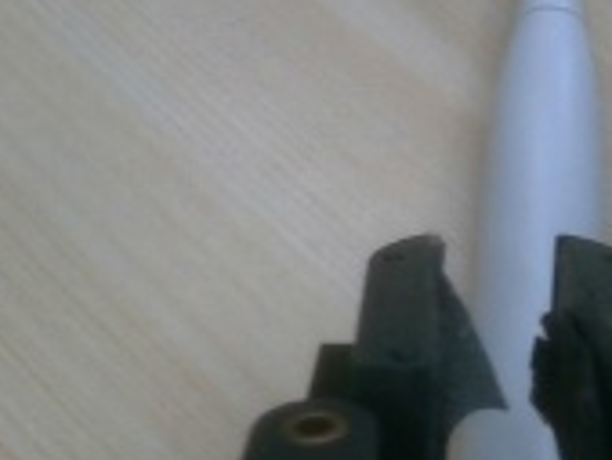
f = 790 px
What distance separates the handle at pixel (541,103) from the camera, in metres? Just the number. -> 0.167
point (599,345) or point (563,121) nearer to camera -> point (599,345)
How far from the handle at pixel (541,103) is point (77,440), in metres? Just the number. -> 0.117
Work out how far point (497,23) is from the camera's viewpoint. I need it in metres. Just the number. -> 0.192
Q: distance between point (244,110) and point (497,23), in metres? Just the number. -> 0.066
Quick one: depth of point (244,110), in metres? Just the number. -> 0.188
